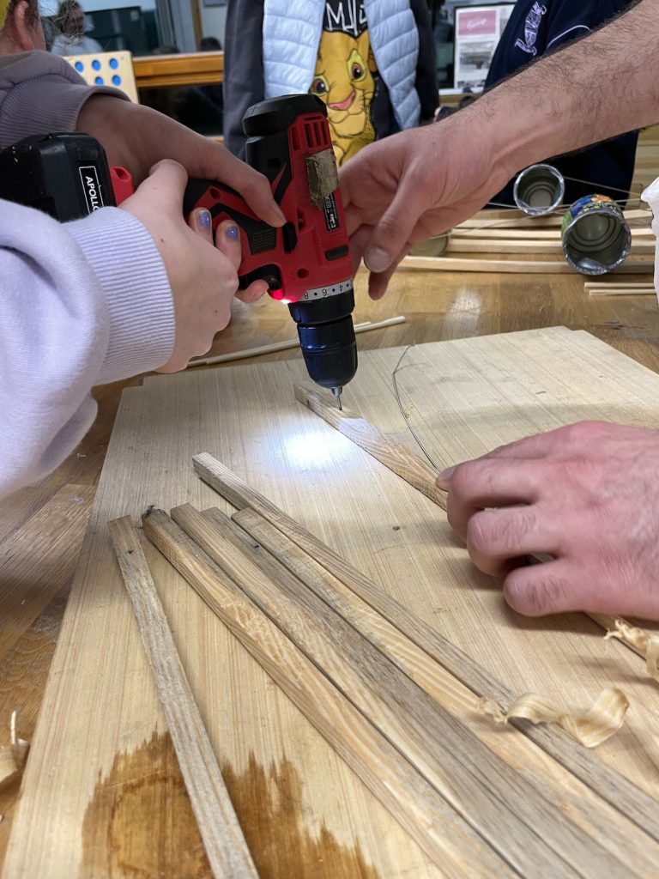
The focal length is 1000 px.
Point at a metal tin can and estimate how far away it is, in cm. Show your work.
Location: (595, 234)
Endpoints: (594, 195), (595, 275)
Apparent span = sqrt((595 - 594)**2 + (275 - 195)**2) = 80 px
Actual span ~ 8.9 cm
Distance from the camera = focal length * actual span / apparent span = 1000 * 8.9 / 80 = 111.2 cm
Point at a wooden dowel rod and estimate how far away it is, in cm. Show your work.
Location: (509, 265)
Endpoints: (400, 263), (651, 269)
Apparent span = sqrt((651 - 400)**2 + (269 - 263)**2) = 251 px
Actual span ~ 30.2 cm
Distance from the camera = focal length * actual span / apparent span = 1000 * 30.2 / 251 = 120.3 cm
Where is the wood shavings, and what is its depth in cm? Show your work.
Location: (571, 723)
Endpoints: (477, 706), (623, 719)
Apparent span = sqrt((623 - 477)**2 + (719 - 706)**2) = 147 px
Actual span ~ 7.8 cm
Distance from the camera = focal length * actual span / apparent span = 1000 * 7.8 / 147 = 53.1 cm
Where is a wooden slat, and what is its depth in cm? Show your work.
Location: (376, 443)
Endpoints: (295, 385), (444, 494)
Apparent span = sqrt((444 - 295)**2 + (494 - 385)**2) = 185 px
Actual span ~ 14.3 cm
Distance from the camera = focal length * actual span / apparent span = 1000 * 14.3 / 185 = 77.3 cm
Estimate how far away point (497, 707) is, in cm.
53.8
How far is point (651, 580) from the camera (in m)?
0.567
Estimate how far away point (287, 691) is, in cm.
57.0
